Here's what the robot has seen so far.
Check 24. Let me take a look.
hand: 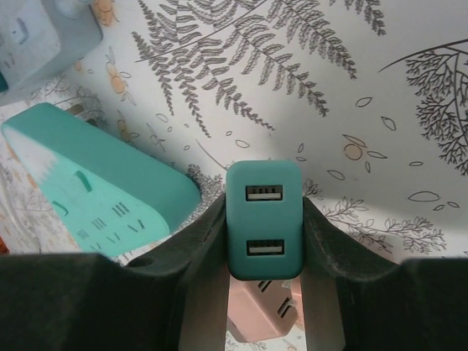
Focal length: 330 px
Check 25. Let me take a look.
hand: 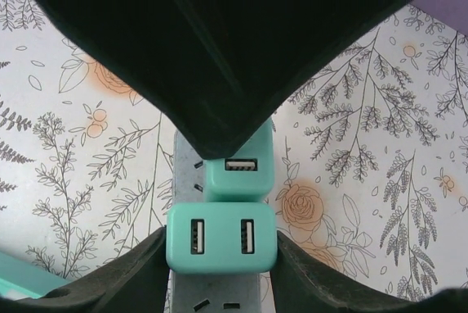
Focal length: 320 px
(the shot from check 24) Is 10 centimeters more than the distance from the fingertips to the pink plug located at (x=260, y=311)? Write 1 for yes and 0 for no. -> 1
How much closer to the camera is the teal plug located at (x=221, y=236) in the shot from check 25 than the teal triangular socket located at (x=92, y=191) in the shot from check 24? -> 8.8 centimeters
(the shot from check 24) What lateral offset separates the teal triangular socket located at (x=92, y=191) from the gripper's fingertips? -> 10.8 centimeters left
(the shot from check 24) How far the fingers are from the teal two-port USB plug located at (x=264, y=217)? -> 3.3 centimeters
